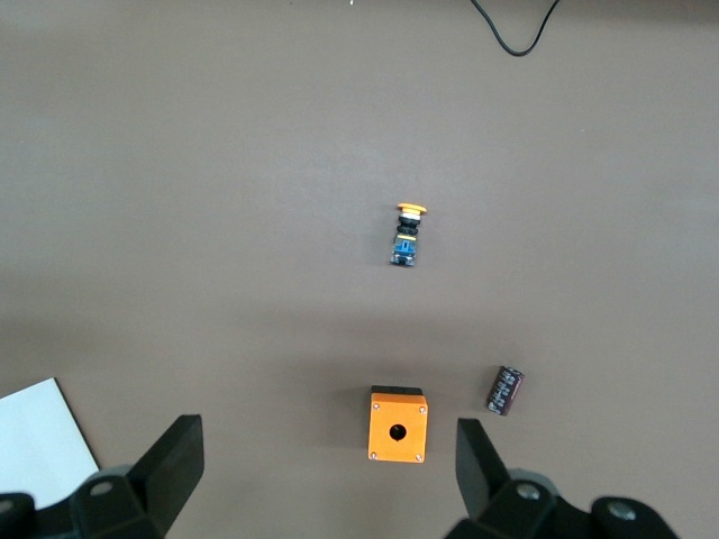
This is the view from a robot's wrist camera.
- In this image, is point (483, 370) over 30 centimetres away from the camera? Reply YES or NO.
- YES
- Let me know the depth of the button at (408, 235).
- Approx. 56.2 centimetres
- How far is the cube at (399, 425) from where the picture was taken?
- Approx. 56.1 centimetres
